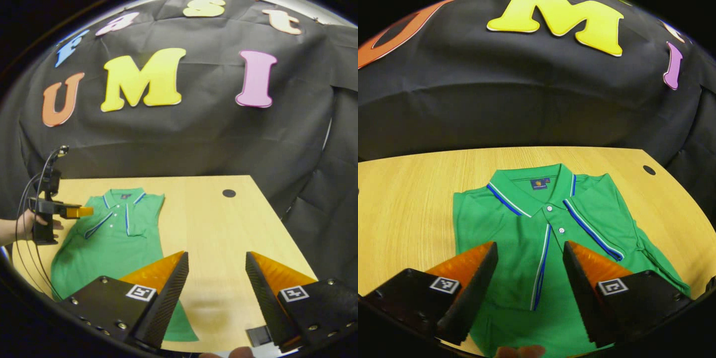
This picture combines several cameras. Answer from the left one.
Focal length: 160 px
So is the green shirt near (114, 244) further from the camera than 20cm, would you say? True or false?
true

Give me the depth of the bare wooden table near (218, 233).
It's roughly 41.4cm from the lens.

I'd like to know how much farther the surface at (307, 166) is than the surface at (250, 241) from where the camera is.
by 25.0cm

Checking: how far is the surface at (199, 199) from my camera right now?
It's roughly 57.4cm from the lens.

